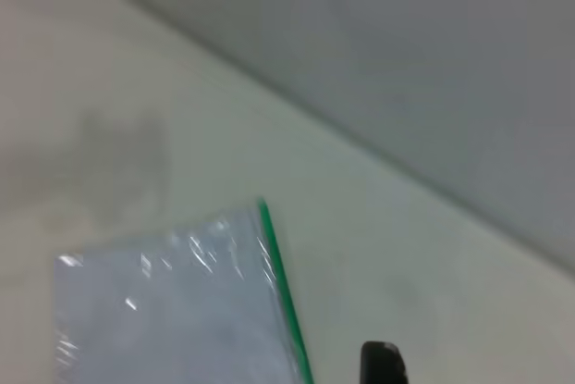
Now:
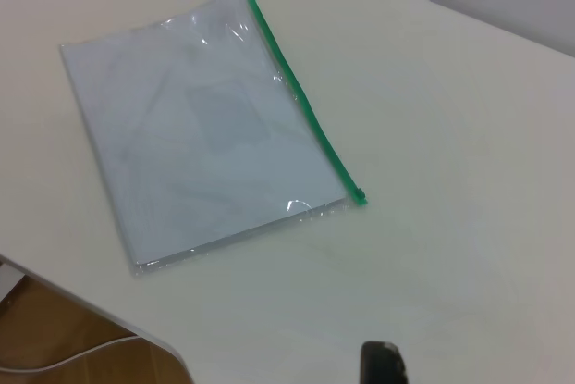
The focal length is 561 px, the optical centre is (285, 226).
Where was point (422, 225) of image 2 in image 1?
out of view
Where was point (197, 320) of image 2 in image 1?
out of view
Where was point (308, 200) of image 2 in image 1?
out of view
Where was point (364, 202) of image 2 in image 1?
out of view
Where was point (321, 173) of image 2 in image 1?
out of view
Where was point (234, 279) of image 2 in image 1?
out of view
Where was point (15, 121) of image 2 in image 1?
out of view
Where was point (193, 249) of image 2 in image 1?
out of view
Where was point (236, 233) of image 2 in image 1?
out of view
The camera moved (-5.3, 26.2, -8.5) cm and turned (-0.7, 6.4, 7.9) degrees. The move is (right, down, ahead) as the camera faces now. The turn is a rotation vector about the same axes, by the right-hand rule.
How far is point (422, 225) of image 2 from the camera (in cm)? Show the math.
Same point in image 1: out of view, so can't triangulate
Depth by eye ≈ 55.3 cm
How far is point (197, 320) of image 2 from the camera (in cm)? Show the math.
Same point in image 1: out of view, so can't triangulate
Depth by eye ≈ 48.5 cm
